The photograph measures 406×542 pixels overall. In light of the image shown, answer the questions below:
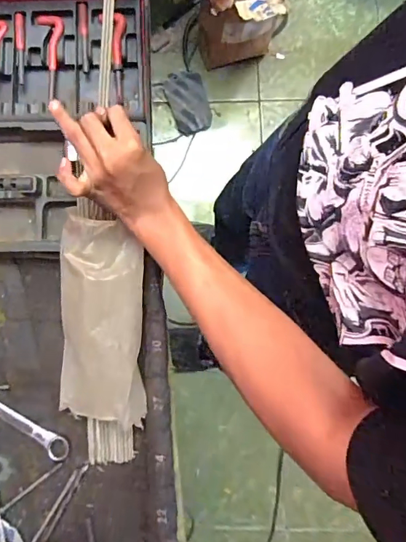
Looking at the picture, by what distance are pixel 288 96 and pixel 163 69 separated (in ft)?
1.30

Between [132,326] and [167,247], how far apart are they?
0.10 meters

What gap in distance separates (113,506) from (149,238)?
12.21 inches

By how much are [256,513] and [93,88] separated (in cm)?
119.1

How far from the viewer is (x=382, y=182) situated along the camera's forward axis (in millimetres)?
281

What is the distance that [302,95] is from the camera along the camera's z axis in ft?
4.28

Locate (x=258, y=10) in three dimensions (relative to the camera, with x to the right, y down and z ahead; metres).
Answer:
(0.129, -0.599, 0.916)

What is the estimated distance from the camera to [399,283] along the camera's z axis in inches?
11.88

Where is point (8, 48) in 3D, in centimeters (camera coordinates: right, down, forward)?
(-25.1, -28.7, 48.6)

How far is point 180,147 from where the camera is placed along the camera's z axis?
1.29 m

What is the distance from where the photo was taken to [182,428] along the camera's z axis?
4.343ft

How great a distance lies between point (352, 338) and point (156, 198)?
207 millimetres

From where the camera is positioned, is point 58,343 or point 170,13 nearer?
point 58,343

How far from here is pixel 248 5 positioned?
0.91 m

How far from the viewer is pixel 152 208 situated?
43.4cm

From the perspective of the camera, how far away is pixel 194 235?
0.43 metres

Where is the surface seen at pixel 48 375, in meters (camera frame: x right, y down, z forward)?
(-0.187, 0.118, 0.534)

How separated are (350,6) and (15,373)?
141.9 cm

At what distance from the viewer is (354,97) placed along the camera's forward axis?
0.31 m
